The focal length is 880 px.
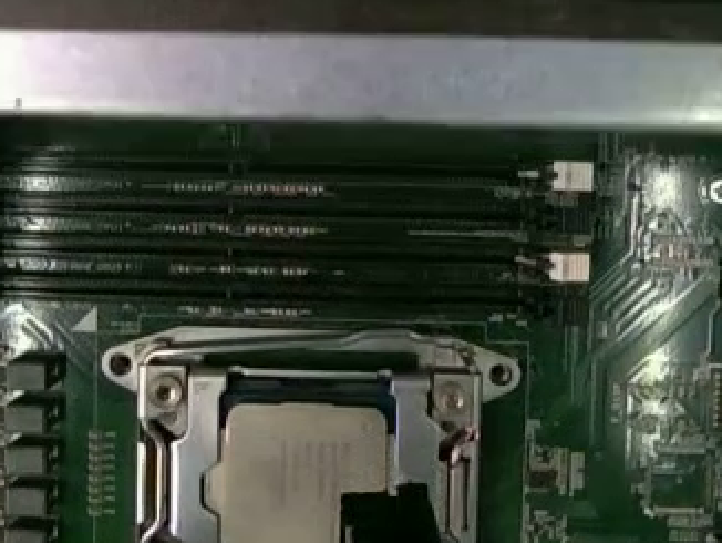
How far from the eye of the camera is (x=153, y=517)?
0.220 m

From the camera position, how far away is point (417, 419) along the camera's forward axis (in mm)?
215

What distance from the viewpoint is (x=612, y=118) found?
67 mm

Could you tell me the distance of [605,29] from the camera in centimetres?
6.6

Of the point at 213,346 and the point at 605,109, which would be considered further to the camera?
the point at 213,346

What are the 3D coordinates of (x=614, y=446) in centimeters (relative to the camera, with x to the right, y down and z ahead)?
(6.3, 4.3, 22.4)

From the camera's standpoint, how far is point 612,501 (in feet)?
0.742

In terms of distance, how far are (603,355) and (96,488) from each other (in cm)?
13.0

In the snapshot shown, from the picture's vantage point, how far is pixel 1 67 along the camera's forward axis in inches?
2.59

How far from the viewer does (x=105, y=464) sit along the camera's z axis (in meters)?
0.223

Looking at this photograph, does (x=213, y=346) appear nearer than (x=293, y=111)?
No

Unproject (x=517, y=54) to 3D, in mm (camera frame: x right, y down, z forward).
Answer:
(12, -17, 66)

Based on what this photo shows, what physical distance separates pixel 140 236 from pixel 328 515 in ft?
0.267

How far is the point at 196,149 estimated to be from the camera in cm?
21.2

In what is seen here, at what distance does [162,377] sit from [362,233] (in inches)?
2.33

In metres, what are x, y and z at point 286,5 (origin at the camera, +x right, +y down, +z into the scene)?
(-0.006, -0.020, 0.065)

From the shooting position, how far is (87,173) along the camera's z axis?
212 mm

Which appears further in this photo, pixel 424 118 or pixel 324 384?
pixel 324 384

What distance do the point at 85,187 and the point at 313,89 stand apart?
6.29 inches

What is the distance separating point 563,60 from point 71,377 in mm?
182

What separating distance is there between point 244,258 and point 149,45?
15.1 cm
